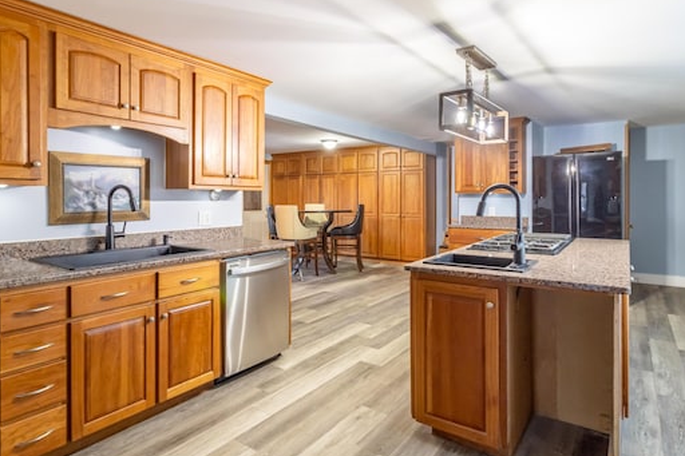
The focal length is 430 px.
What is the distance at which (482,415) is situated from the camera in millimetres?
2027

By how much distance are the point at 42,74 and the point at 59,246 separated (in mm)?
972

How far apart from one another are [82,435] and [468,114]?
2822 millimetres

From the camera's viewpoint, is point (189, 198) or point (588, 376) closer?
point (588, 376)

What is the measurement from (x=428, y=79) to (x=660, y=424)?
2.77 metres

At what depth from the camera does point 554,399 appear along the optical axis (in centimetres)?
241

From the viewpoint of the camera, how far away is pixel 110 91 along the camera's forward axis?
2450mm

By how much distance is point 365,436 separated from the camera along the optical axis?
7.38ft

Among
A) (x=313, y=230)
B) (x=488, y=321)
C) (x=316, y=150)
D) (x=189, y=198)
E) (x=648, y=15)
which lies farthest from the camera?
(x=316, y=150)

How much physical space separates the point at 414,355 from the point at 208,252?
55.1 inches

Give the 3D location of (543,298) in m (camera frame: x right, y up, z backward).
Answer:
(1.11, -0.39, -2.38)

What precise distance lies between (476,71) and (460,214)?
292 centimetres

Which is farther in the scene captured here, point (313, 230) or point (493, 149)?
point (313, 230)

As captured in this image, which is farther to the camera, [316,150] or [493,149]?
[316,150]

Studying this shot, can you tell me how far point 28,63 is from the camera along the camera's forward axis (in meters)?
2.10

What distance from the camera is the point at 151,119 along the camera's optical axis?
265cm

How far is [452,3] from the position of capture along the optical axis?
2.17m

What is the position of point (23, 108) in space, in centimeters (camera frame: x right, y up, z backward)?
(-157, 59, -208)

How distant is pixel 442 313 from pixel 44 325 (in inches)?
72.6

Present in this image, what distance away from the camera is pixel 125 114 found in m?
2.51

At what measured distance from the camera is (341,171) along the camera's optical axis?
8.54 metres

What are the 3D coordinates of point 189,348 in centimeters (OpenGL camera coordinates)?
(-92, -72, -256)

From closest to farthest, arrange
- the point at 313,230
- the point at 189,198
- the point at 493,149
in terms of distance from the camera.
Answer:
the point at 189,198 < the point at 493,149 < the point at 313,230
